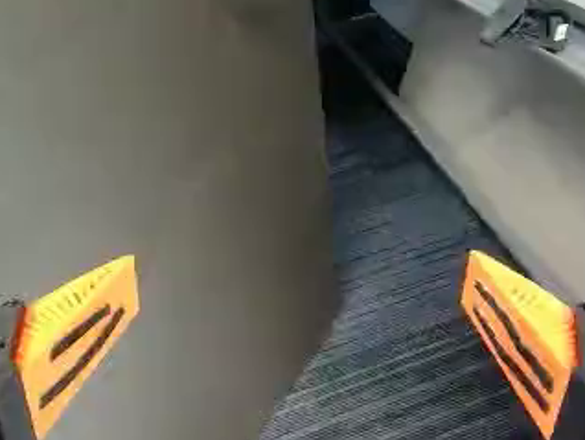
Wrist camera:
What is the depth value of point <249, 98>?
It's about 54.5 centimeters away.
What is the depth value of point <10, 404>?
It's about 11.8 centimeters away.
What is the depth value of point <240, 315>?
It's about 74.0 centimeters away.
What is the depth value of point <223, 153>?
It's about 54.3 centimeters away.
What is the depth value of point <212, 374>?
It's about 73.5 centimeters away.
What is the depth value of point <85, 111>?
It's about 36.4 centimeters away.
